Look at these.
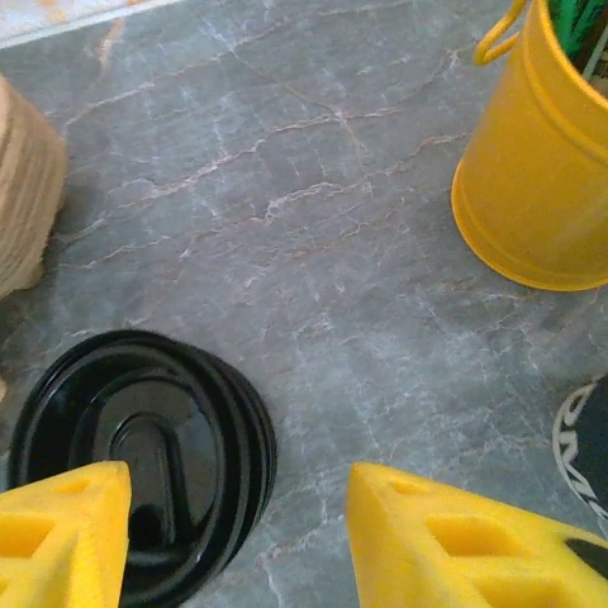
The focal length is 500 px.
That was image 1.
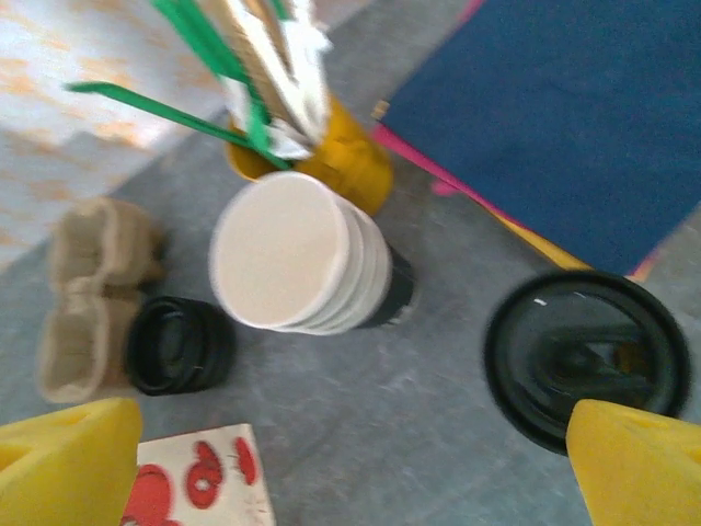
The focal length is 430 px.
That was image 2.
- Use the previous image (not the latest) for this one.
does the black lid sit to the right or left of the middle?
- Left.
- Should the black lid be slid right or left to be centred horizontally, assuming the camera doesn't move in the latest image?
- Left.
